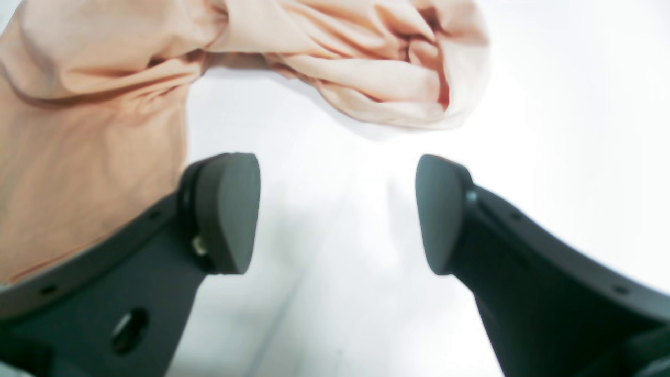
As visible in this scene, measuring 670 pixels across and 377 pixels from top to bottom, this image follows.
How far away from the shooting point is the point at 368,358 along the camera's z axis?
0.567ft

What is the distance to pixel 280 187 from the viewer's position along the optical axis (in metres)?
0.204

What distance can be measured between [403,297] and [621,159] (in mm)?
214

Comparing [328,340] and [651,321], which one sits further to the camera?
[328,340]

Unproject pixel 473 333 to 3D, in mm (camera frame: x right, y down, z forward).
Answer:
(87, 91, 180)

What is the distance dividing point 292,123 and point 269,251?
0.317 feet

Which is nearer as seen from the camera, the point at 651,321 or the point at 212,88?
the point at 651,321

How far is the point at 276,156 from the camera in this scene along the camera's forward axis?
21.1cm

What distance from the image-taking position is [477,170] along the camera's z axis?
21.7 cm

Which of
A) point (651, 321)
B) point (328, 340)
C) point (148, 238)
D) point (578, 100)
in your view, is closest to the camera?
point (651, 321)

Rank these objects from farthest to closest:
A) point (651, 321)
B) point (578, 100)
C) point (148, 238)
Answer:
point (578, 100) → point (148, 238) → point (651, 321)

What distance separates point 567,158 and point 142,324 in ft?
0.933

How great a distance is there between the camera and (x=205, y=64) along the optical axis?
22.8 centimetres

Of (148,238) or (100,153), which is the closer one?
(148,238)

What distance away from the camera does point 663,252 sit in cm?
20.5

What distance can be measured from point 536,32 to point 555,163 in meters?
0.137

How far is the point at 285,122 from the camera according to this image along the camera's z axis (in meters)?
0.220

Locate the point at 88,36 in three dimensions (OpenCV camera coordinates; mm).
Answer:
(-156, -96, 179)

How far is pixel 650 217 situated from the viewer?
0.700 feet

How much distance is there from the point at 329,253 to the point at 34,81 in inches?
9.02

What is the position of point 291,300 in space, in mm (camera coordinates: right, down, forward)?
(-28, 70, 181)

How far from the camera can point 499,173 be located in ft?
0.714

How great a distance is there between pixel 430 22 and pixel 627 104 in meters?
0.197
